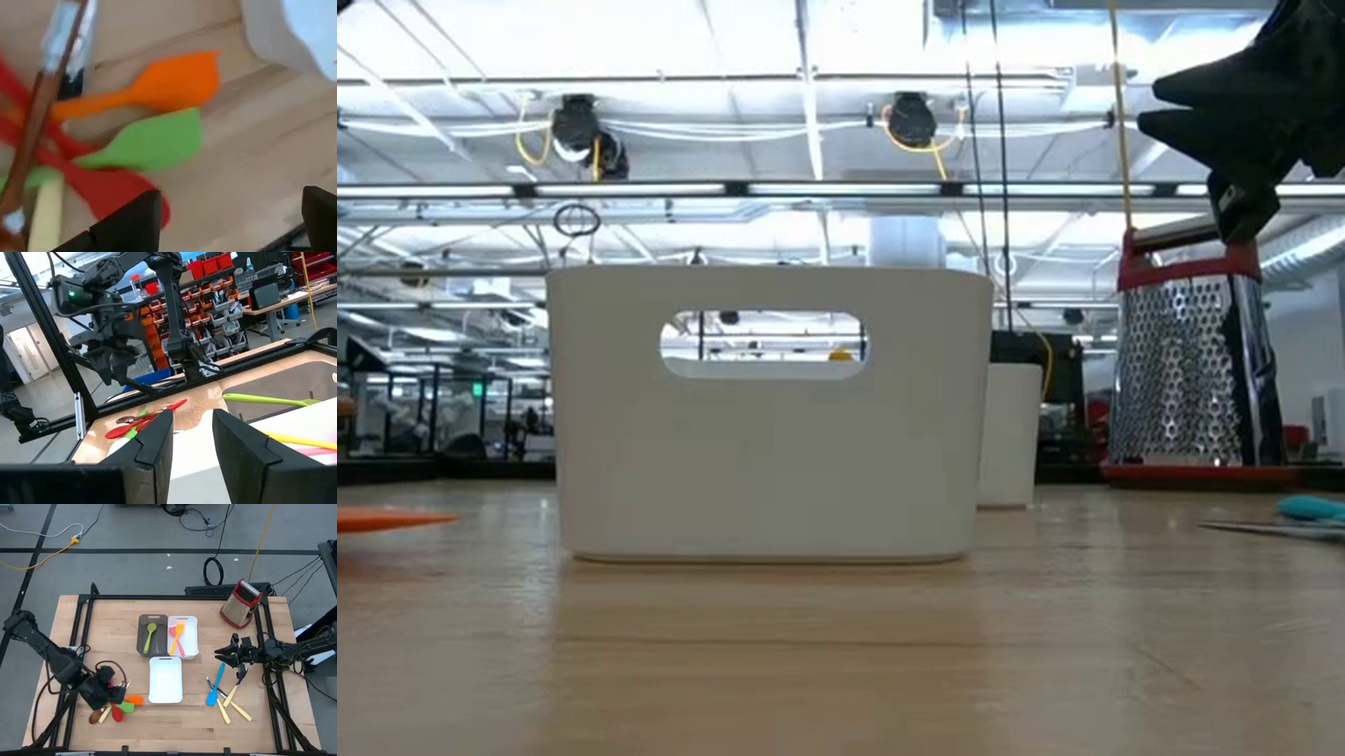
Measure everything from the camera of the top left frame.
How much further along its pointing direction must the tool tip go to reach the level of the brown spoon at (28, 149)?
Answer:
About 7.8 centimetres.
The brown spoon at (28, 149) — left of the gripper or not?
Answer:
Yes.
